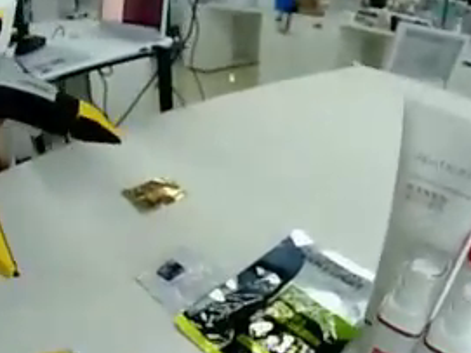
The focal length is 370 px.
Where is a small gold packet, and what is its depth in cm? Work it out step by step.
Position in the image: (153, 193)
Edge pixels: (131, 201), (178, 186)
Size in pixels = sqrt((178 - 131)^2 + (201 - 186)^2) = 49 px
Physical size ≈ 6.0 cm
Depth = focal length * physical size / size in pixels = 370 * 6.0 / 49 = 45.3 cm
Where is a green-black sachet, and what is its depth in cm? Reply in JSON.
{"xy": [277, 322], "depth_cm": 27.8}
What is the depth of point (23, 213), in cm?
37.6
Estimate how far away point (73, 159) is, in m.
0.497
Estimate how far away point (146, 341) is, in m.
0.255
